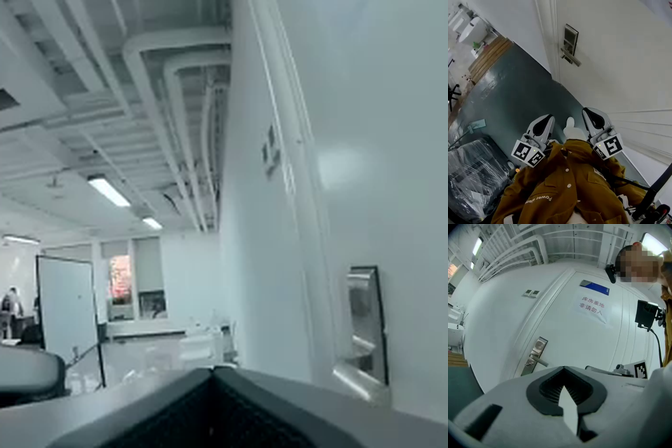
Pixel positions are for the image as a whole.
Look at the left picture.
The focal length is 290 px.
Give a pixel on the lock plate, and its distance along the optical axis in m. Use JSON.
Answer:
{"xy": [366, 326], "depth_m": 0.352}

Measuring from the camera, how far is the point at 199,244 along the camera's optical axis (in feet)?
14.419

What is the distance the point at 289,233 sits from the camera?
74.0 centimetres

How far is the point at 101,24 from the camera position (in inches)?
54.31

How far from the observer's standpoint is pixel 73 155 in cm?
275.7

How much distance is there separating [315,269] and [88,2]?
1.698 metres

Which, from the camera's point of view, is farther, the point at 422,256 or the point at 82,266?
the point at 82,266

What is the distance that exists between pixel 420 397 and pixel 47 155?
3.022m

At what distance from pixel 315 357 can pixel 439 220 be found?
1.270 ft

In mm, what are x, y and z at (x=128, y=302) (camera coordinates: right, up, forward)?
(-1524, -1248, 4372)

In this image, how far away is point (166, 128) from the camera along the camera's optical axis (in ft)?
6.981

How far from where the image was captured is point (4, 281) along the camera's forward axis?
3.843 meters

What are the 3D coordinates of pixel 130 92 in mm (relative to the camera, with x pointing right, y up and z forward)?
(-605, 864, 1746)

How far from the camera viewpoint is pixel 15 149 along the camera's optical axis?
2.365m

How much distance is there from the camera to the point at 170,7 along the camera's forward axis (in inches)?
53.36

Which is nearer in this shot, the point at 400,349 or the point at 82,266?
the point at 400,349

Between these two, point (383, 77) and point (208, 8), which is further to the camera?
point (208, 8)

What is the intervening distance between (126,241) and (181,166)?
6.827ft
